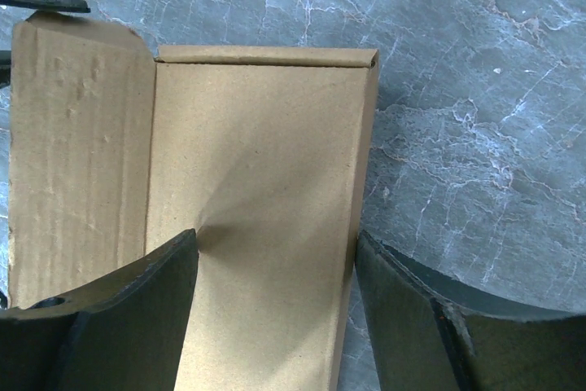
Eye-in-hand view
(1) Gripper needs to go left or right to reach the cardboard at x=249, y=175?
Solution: Left
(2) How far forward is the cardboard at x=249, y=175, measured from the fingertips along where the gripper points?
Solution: Roughly 1.4cm
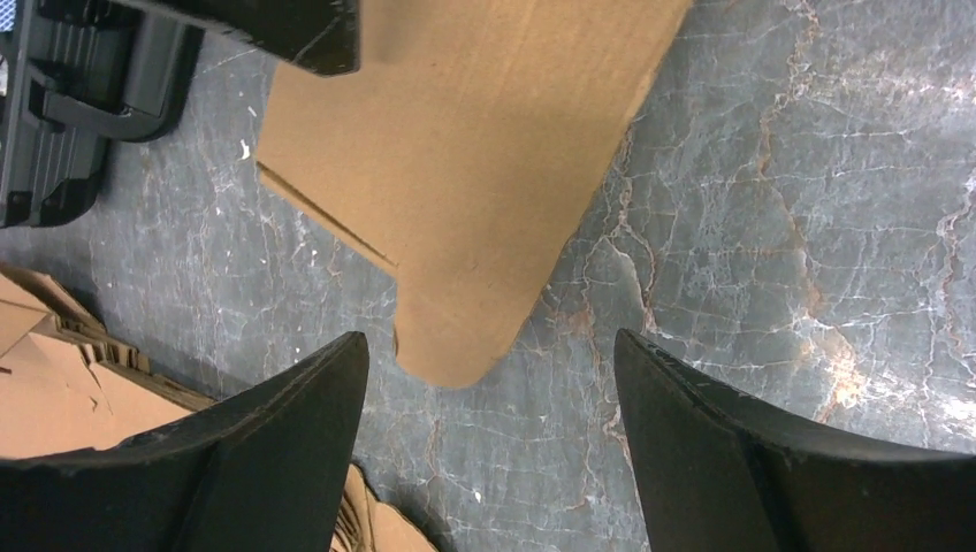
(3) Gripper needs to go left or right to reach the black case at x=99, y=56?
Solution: Left
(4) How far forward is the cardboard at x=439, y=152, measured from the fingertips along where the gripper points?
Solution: Roughly 5.0cm
